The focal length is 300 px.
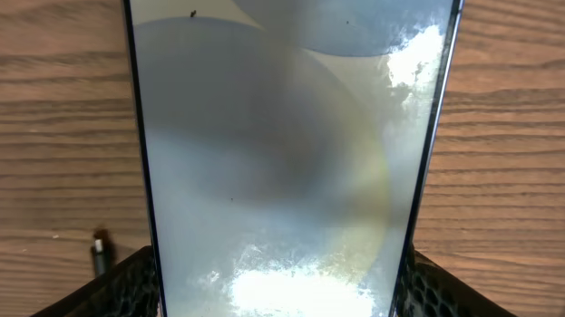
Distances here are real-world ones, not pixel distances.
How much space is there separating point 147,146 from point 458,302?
80 millimetres

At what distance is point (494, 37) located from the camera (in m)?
0.128

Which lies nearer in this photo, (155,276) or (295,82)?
(295,82)

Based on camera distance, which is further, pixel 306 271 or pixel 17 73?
pixel 17 73

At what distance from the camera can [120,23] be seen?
0.373ft

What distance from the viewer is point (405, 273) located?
0.286 feet

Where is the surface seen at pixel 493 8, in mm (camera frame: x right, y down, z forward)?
(90, -64, 123)

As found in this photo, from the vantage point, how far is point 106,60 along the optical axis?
119 mm

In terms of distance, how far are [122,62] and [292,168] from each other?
9.3 cm

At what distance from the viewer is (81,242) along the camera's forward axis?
0.512 ft

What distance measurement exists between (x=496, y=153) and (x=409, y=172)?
0.114m

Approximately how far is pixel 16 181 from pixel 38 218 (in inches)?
0.86

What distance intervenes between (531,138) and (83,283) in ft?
0.848

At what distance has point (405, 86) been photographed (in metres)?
0.067

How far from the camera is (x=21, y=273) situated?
6.38 inches

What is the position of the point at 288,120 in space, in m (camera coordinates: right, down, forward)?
(0.002, -0.009, 0.069)

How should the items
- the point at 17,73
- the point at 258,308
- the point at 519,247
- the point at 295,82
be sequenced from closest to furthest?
the point at 295,82
the point at 258,308
the point at 17,73
the point at 519,247

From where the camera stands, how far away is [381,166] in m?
0.073

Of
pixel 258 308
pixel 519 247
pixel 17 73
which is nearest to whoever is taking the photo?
pixel 258 308

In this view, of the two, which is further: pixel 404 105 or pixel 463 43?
pixel 463 43

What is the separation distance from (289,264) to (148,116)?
0.053m

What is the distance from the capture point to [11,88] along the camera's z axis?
0.397 feet

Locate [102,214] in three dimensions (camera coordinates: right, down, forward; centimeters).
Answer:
(-9.2, 2.8, 15.0)
